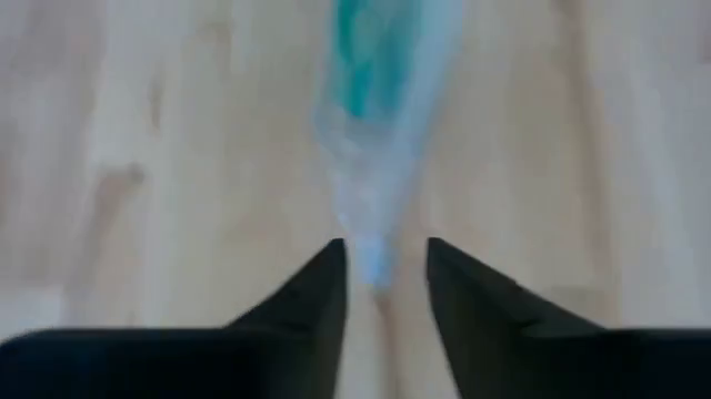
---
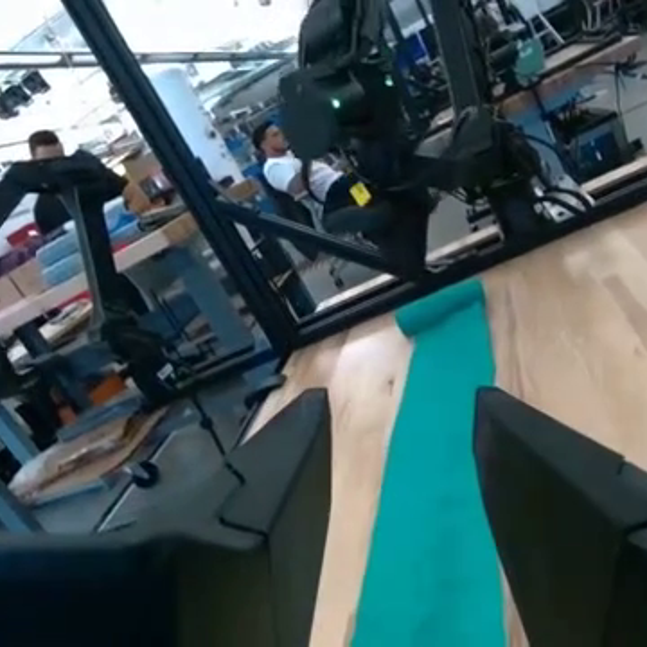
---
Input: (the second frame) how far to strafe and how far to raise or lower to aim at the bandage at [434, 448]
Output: right by 0.052m, down by 0.195m
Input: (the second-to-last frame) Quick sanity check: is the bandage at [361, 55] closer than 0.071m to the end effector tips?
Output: no
